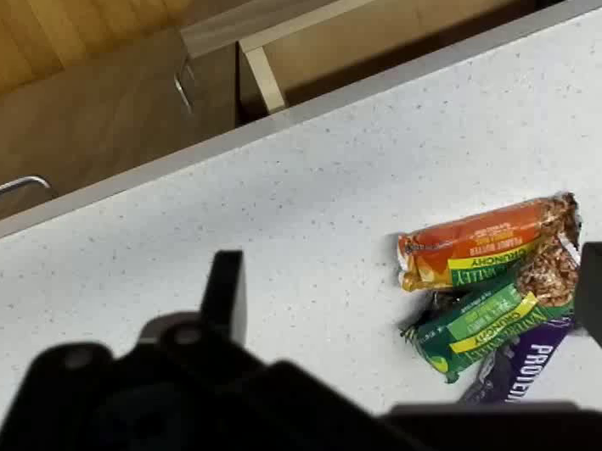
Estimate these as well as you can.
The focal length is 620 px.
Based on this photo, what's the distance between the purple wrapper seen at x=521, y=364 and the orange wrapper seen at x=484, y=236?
about 10.8 centimeters

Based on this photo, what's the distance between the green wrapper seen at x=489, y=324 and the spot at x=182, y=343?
about 33.2 centimeters

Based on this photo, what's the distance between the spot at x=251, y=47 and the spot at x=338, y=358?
about 23.9 centimeters

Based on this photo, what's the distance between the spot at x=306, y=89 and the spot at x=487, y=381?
about 27.8 centimeters

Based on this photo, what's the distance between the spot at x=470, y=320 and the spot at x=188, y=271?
about 19.2 centimeters

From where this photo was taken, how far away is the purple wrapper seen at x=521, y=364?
about 45.0 centimeters

